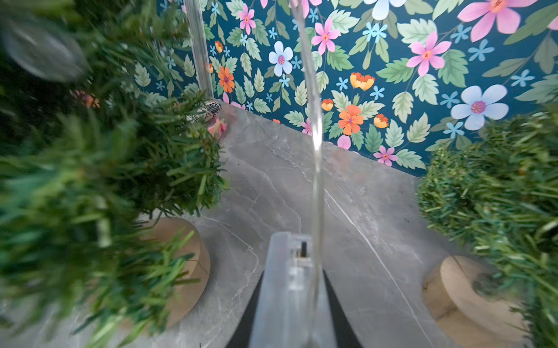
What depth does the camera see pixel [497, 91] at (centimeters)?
Estimated at 36.7 cm.
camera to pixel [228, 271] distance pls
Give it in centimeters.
Roughly 29.0 cm.
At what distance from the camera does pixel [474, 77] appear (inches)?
Roughly 14.8 in from the viewpoint.
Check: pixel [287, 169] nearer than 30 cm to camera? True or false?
false
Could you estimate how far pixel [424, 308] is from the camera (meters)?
It's about 0.276 m away.
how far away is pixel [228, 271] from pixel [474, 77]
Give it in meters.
Around 0.550 m.
